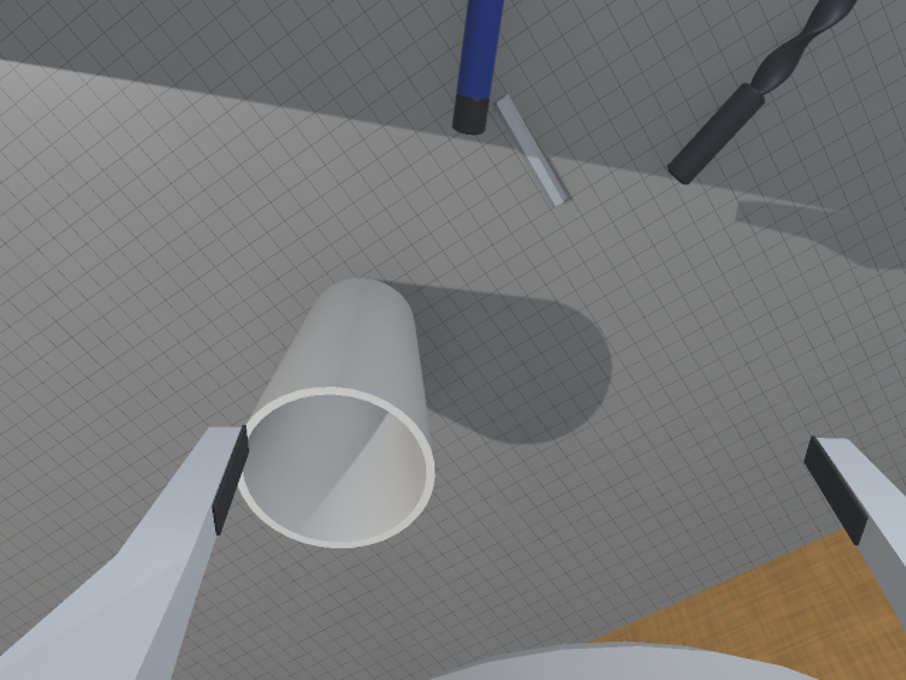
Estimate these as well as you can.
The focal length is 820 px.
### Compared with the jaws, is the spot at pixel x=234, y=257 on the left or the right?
Left

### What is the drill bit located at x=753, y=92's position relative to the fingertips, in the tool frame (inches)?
4.1 in to the right, 0.9 in up and 7.7 in forward

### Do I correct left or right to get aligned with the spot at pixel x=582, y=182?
Right

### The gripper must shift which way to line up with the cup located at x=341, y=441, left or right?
Left

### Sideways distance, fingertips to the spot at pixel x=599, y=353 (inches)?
2.2 in to the right

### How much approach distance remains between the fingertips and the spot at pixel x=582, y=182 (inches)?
Roughly 8.2 in

